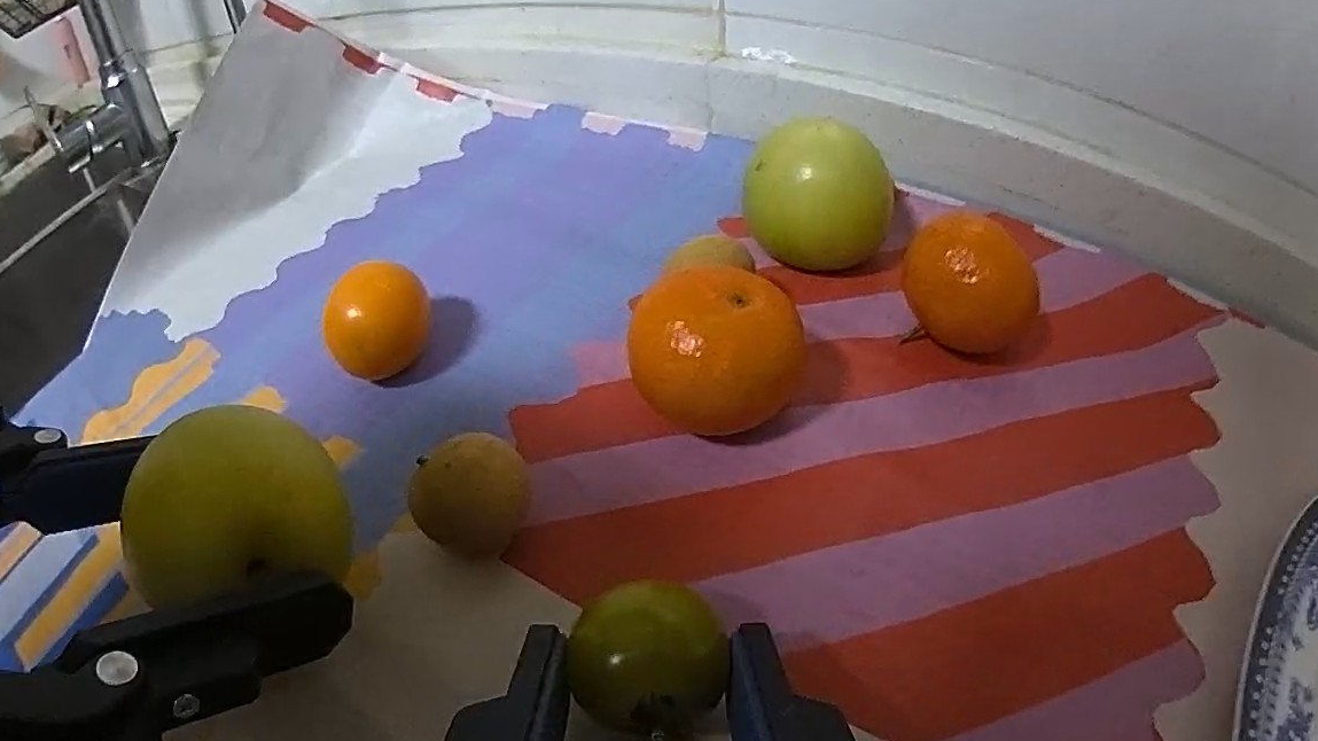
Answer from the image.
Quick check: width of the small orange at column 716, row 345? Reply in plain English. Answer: Something like 41 mm.
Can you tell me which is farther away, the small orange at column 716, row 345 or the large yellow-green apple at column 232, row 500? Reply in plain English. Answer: The small orange sits farther back.
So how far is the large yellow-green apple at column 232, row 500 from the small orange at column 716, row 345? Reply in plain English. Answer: Around 103 mm.
